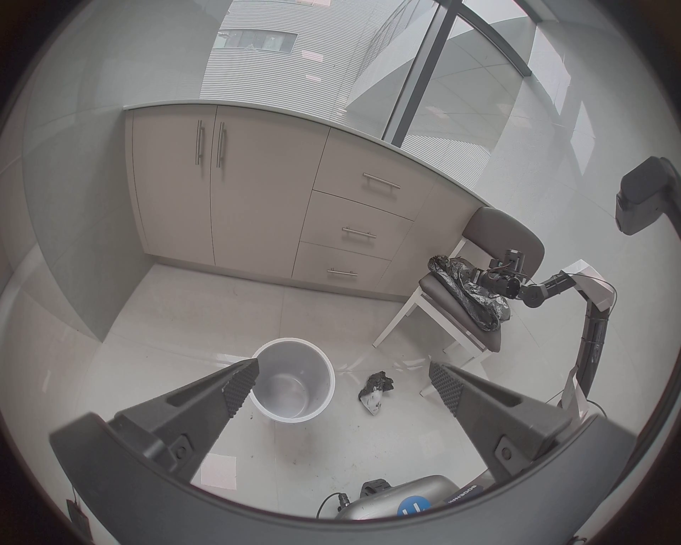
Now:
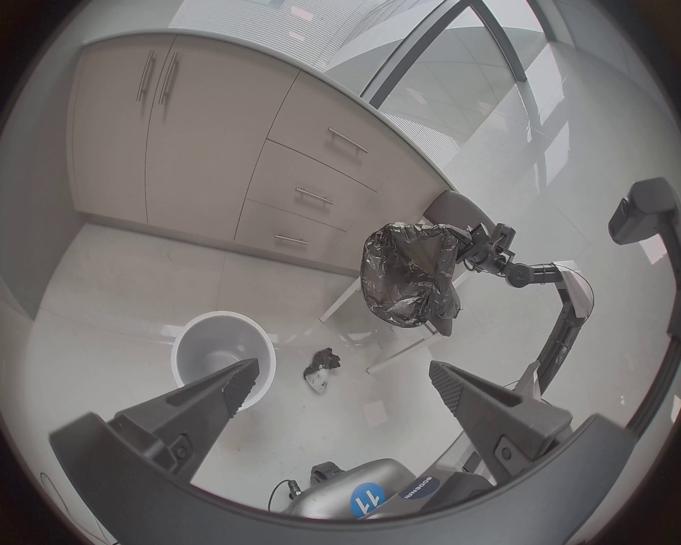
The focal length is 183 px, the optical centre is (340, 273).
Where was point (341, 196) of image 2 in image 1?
[382, 229]
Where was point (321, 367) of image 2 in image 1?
[376, 389]
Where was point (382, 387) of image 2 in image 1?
[436, 409]
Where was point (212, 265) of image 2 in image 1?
[273, 299]
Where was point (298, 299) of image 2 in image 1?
[351, 327]
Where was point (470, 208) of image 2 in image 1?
[504, 220]
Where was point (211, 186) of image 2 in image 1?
[269, 233]
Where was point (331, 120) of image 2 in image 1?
[364, 166]
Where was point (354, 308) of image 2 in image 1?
[405, 333]
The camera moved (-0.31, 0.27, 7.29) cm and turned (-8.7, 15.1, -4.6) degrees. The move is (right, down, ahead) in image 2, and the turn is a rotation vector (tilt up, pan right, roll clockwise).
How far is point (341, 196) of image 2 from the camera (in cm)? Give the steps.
Match in image 1: (382, 229)
Lens distortion: small
With the camera's turn undone = (382, 229) rotated by (8.7, -15.1, 4.6) degrees = (338, 202)
Parallax in y = 202 - 196 = 6 px, too small to triangulate
Depth by eye ≈ 67.1 cm
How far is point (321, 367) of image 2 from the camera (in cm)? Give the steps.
Match in image 1: (376, 389)
Lens distortion: too large to triangulate
Depth by eye ≈ 62.4 cm
